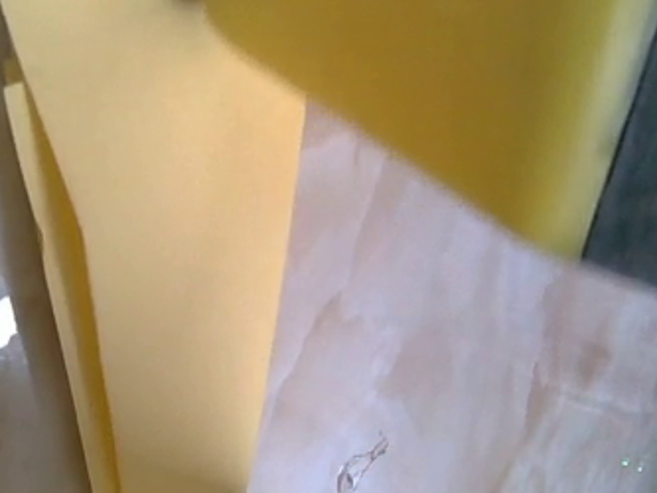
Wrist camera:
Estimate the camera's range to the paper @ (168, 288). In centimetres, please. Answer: 7.8 centimetres
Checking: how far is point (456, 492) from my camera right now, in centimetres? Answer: 15.4 centimetres
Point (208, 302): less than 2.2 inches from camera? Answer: no
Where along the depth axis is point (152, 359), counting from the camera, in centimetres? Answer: 7.7 centimetres
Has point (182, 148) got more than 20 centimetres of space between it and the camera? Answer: no
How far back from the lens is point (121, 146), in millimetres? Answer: 70 millimetres
